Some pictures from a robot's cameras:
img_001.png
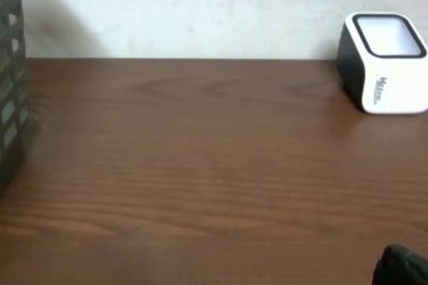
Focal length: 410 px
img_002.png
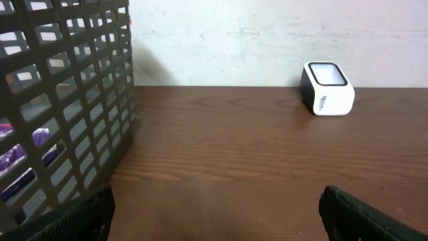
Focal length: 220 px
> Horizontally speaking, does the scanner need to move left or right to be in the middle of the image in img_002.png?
left
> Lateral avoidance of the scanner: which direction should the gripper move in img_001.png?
left
